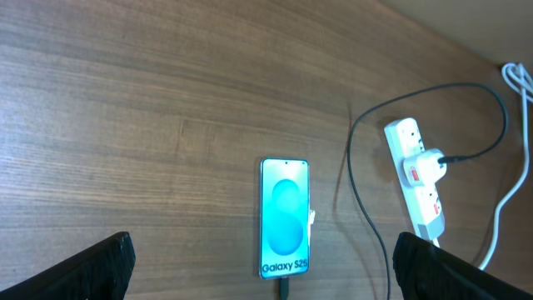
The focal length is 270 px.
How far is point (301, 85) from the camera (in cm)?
38.6
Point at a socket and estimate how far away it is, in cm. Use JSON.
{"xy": [402, 132], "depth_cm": 43.7}
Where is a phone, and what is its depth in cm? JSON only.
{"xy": [286, 198], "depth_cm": 34.6}
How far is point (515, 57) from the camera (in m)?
0.63
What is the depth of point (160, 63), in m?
0.30
